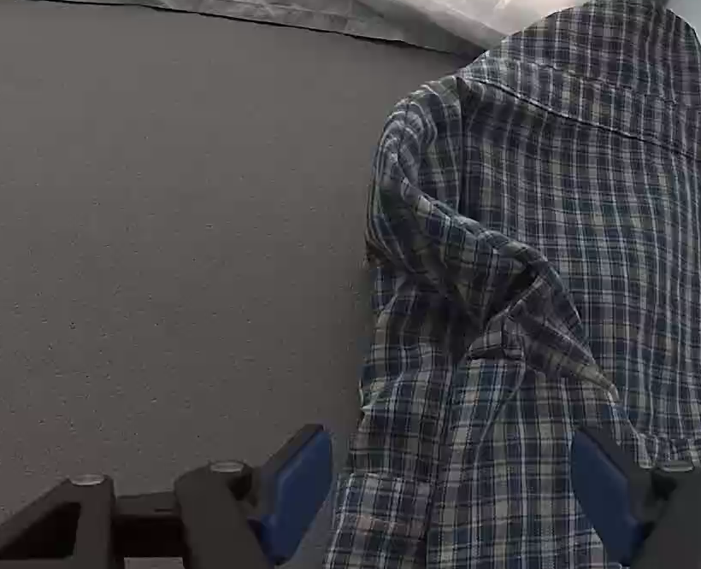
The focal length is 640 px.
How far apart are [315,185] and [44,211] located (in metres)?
0.124

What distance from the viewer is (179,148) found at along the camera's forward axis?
284 millimetres

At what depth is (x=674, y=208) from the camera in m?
0.261

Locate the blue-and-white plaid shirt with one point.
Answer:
(564, 266)

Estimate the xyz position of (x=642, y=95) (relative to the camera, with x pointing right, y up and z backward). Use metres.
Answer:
(0.142, 0.095, -0.281)

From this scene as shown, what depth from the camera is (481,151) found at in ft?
0.864

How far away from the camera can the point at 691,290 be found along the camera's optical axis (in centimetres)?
25.4

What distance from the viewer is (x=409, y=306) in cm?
23.2

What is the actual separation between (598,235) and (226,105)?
0.608ft

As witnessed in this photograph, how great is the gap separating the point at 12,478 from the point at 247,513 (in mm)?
156

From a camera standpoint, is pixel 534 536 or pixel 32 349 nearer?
pixel 534 536

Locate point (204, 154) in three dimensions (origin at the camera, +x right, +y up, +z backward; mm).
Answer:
(-68, 59, -284)

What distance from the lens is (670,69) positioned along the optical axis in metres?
0.288

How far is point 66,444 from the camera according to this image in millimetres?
209

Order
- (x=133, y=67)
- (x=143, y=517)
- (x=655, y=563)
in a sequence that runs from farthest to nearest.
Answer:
(x=133, y=67)
(x=143, y=517)
(x=655, y=563)

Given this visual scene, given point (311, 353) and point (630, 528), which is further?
point (311, 353)

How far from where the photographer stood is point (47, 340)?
0.749 feet

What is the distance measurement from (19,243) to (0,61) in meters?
0.131
